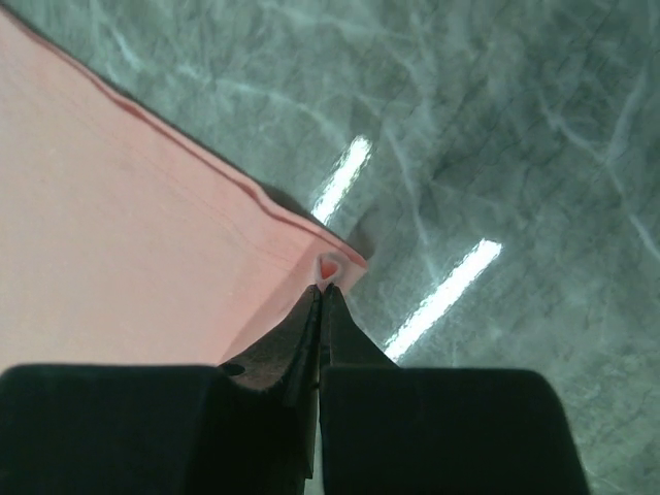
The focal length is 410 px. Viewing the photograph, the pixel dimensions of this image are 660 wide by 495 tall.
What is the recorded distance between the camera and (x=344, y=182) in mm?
177

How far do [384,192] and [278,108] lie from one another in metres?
0.057

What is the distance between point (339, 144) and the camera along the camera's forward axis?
170 millimetres

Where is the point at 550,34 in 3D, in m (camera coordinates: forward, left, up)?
(0.131, -0.069, 0.069)

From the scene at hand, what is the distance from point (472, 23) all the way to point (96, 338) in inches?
12.11

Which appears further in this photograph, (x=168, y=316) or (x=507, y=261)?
(x=168, y=316)

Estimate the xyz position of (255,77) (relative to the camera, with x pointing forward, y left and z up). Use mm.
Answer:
(171, 35, 71)

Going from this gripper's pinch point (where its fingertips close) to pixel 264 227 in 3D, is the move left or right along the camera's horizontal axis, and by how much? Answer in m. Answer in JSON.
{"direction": "left", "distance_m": 0.031}

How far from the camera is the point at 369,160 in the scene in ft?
0.553

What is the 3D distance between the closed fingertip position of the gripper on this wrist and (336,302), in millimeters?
26

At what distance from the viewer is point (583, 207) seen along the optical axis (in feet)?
0.487

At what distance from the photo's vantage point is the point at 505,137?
14.8 centimetres

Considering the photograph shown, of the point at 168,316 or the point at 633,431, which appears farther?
the point at 168,316

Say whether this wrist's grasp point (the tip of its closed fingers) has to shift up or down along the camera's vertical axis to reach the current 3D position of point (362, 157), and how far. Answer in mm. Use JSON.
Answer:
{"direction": "up", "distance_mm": 55}

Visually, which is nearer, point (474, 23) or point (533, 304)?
point (474, 23)

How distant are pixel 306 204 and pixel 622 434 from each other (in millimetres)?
177

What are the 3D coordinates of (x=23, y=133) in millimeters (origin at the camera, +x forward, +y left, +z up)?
(232, 182, 65)

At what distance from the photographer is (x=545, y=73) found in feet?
0.444

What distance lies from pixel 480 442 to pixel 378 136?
5.74 inches

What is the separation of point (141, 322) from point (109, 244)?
5.6cm

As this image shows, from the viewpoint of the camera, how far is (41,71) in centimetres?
20.9

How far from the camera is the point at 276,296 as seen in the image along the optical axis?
0.711 ft

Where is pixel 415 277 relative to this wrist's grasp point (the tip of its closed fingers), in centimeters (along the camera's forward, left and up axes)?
(3.5, -4.0, 0.4)

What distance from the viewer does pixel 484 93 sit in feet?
0.473

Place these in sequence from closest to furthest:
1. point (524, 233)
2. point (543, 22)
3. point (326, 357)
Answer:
point (326, 357), point (543, 22), point (524, 233)

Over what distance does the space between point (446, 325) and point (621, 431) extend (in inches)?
3.56

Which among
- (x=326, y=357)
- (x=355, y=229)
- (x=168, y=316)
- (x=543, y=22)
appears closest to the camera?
(x=326, y=357)
